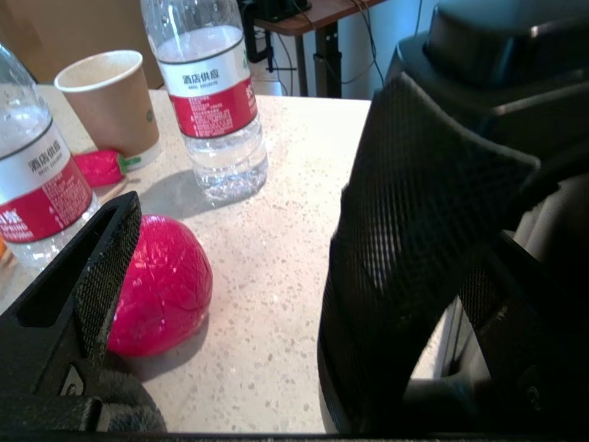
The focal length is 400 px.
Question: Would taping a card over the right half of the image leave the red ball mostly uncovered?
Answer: Yes

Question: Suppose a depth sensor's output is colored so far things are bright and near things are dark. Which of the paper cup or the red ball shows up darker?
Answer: The red ball

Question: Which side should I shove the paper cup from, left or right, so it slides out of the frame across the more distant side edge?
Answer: Left

